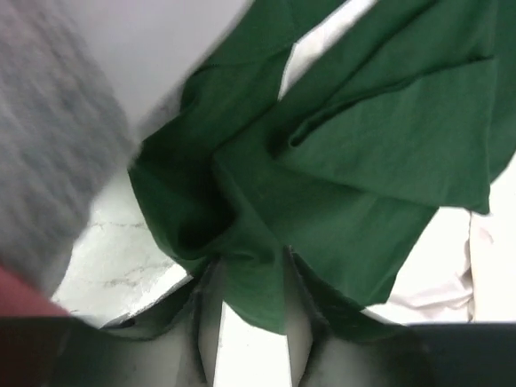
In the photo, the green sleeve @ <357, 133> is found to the right of the gripper.
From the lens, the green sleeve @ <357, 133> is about 8 inches away.
